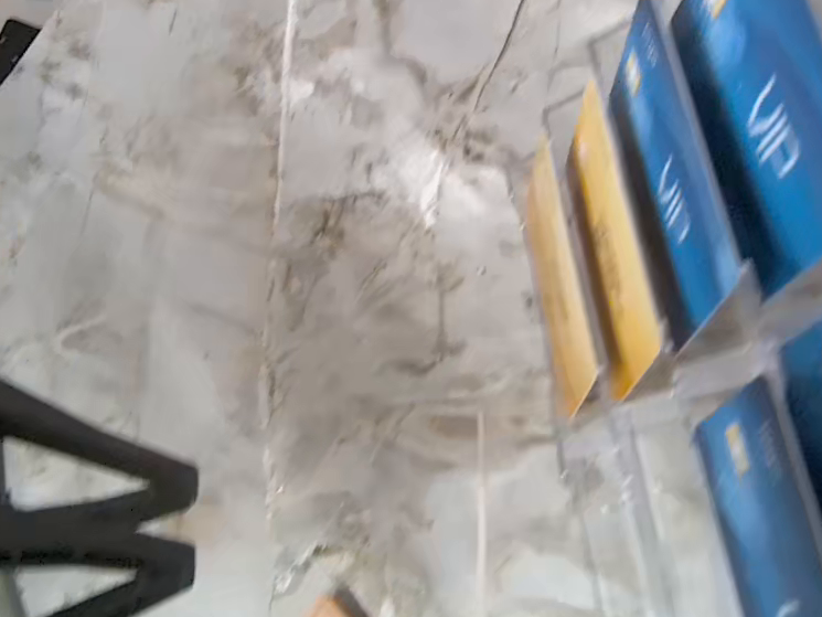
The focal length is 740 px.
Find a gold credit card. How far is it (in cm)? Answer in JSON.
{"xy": [630, 308], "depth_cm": 20.9}
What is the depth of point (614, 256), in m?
0.218
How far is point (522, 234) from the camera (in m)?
0.306
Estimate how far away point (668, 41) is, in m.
0.201
